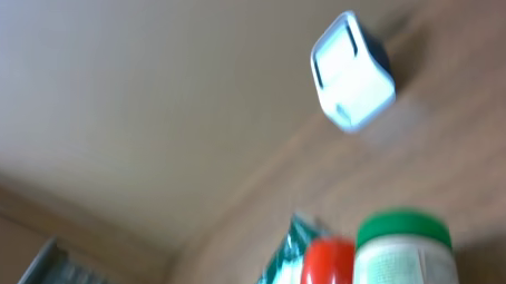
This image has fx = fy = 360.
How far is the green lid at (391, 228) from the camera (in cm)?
23.3
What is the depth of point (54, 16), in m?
0.60
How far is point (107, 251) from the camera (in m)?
1.05
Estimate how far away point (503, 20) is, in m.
0.35
